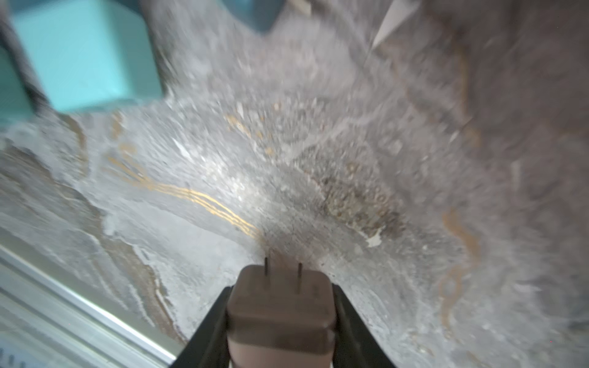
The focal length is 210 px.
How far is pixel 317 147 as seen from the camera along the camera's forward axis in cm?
9.9

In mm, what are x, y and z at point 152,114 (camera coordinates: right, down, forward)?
(-68, -32, 105)

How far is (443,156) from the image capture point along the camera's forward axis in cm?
9.2

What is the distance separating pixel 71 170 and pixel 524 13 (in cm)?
22.4

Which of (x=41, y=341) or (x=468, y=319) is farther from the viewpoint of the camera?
(x=41, y=341)

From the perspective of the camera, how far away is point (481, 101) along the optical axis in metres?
0.085

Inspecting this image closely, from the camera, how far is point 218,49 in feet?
0.307

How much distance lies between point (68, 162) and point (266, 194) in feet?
0.385

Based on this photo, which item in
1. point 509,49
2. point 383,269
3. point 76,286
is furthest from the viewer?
point 76,286

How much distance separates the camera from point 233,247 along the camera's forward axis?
0.390ft

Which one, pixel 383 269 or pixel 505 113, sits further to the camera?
pixel 383 269

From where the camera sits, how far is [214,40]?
0.093 m

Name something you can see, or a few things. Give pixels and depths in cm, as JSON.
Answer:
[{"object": "pink plug", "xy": [280, 305], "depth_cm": 7.4}]

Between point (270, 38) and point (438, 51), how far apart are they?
0.069m

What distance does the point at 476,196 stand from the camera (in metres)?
0.094

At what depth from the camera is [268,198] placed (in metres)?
0.108

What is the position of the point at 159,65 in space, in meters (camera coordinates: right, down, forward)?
(-0.061, -0.052, 0.099)

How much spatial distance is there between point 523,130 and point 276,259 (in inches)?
4.91
